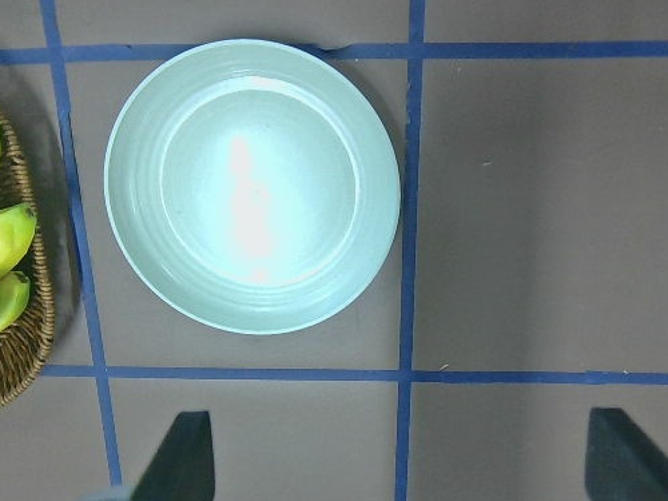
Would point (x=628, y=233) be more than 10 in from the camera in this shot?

Yes

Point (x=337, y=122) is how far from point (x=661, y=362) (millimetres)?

Approximately 301 mm

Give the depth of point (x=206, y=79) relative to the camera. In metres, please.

Approximately 0.409 m

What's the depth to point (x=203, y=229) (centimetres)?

Approximately 44.5 cm

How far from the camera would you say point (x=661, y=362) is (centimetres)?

Approximately 46.1 cm

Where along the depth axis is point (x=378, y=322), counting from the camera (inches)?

Approximately 18.3 in

